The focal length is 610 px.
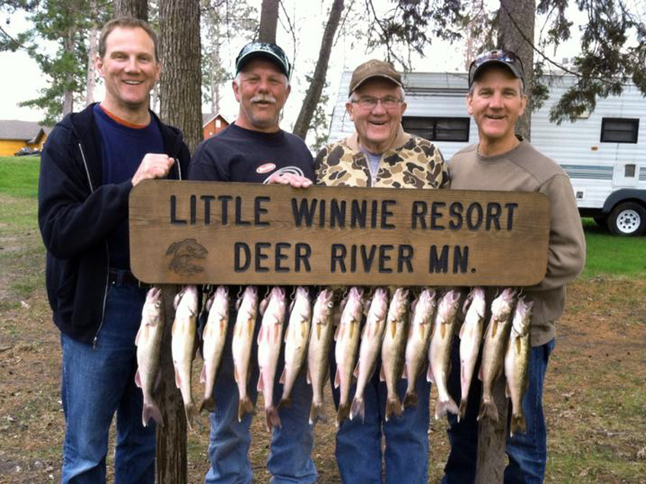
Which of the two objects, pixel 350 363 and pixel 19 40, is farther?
pixel 19 40

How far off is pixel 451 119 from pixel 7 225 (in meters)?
10.7

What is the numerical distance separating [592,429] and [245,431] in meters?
3.15

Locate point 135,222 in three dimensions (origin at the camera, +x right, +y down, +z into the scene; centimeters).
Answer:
(-78, -8, 255)

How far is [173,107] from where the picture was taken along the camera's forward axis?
214 inches

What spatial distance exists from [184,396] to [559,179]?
1958 mm

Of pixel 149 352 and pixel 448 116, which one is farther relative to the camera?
pixel 448 116

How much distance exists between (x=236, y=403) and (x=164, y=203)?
1.01 metres

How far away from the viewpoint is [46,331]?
702 cm

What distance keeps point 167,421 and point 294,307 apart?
0.80m

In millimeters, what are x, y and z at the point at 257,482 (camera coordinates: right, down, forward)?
(-427, 1569, 3991)

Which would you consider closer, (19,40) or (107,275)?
(107,275)

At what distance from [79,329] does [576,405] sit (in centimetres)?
427

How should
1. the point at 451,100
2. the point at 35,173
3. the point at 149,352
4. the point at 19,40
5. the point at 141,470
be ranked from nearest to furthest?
1. the point at 149,352
2. the point at 141,470
3. the point at 451,100
4. the point at 19,40
5. the point at 35,173

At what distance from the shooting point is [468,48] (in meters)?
27.1

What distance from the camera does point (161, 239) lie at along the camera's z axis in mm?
2594

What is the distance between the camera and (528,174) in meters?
2.88

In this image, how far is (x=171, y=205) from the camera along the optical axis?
8.49 ft

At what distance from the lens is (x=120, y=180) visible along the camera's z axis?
278 centimetres

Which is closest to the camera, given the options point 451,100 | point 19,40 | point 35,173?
point 451,100

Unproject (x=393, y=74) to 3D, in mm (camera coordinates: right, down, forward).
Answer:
(338, -799, 2918)

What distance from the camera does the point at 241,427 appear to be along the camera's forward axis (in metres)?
2.93

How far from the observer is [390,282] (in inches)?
108
